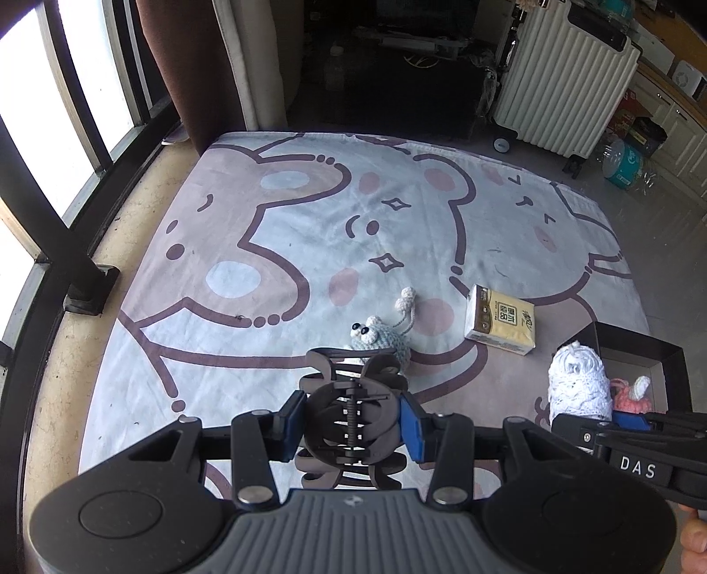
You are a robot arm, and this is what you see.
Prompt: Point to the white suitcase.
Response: [561, 75]

